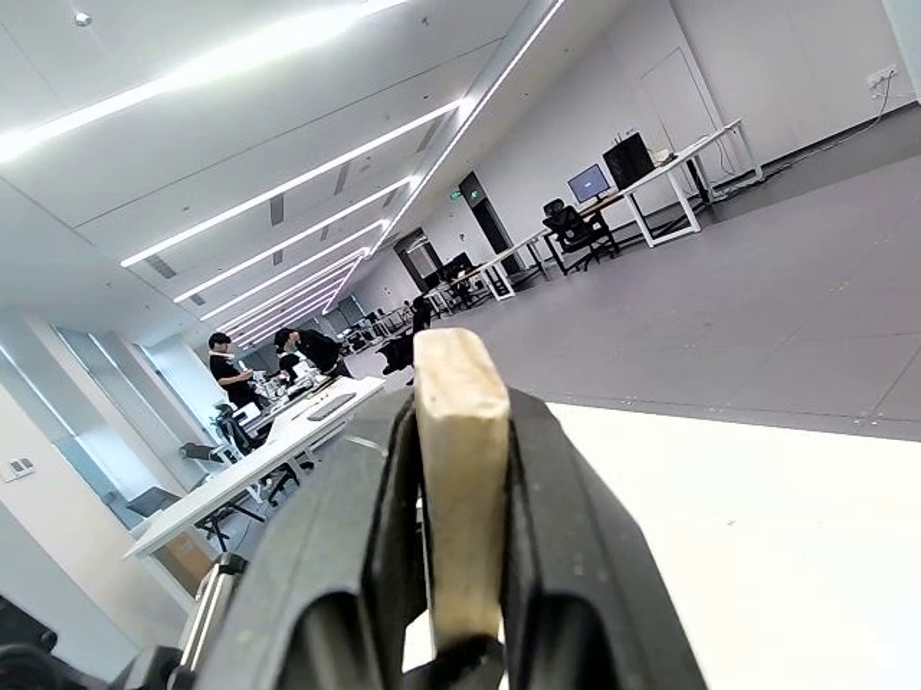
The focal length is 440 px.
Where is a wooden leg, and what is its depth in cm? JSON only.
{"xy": [461, 431], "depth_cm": 6.8}
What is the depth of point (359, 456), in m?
0.070
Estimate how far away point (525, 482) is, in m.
0.063
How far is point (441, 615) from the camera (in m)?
0.083
